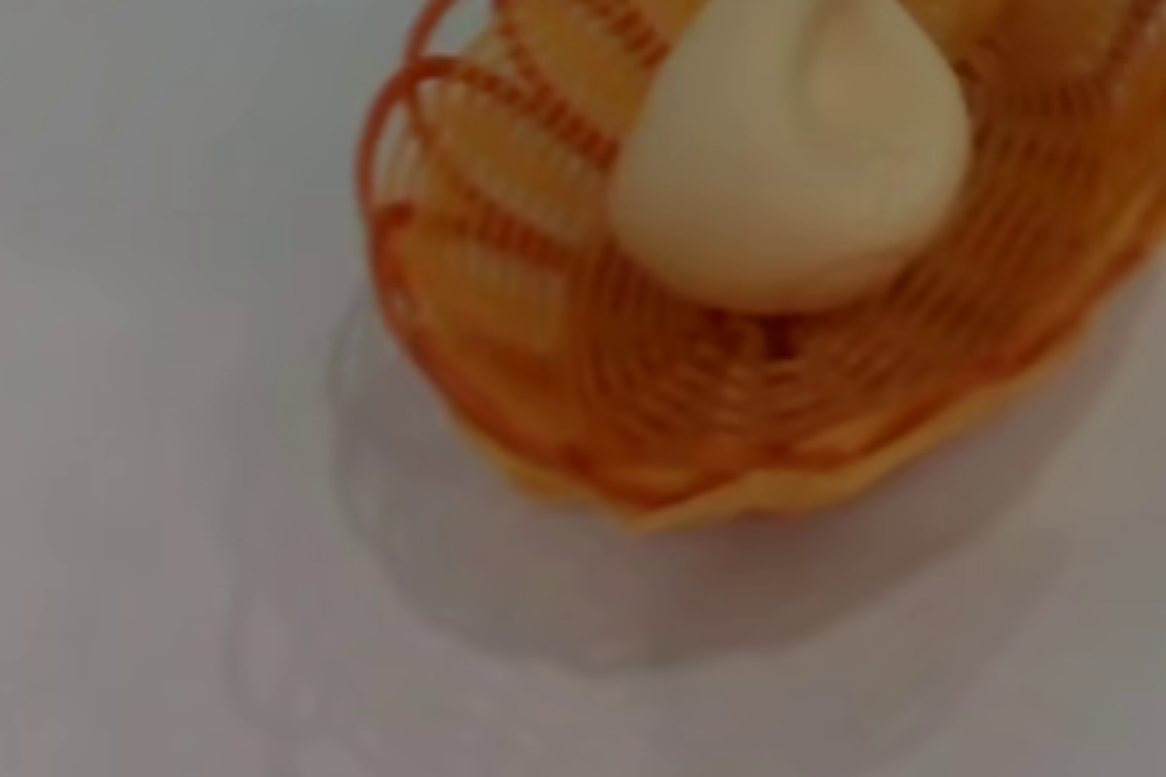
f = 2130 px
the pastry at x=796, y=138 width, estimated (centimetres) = 6
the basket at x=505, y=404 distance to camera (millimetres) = 304
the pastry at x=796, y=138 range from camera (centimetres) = 33
